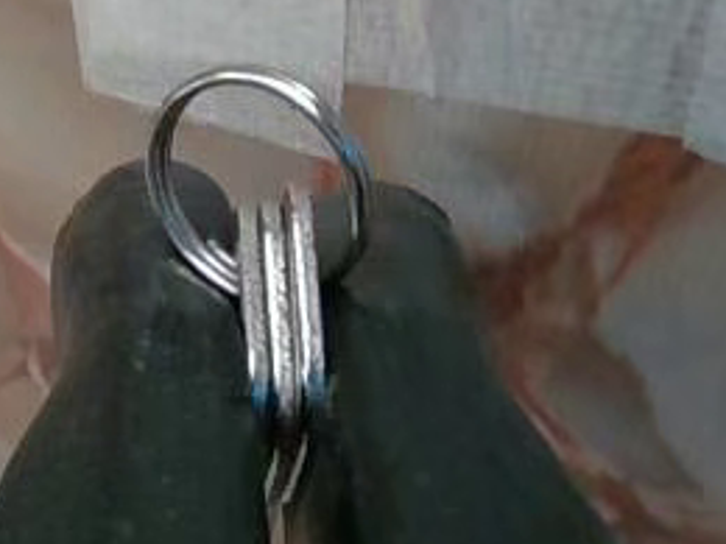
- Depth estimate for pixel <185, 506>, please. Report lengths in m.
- 0.063m.
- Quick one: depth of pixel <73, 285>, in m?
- 0.092m.
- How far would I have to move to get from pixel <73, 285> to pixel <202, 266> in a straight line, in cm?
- 1.1cm.
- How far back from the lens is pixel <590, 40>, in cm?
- 10.6cm.
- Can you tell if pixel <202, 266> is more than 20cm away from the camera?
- No.
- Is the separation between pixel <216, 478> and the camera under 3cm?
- No.
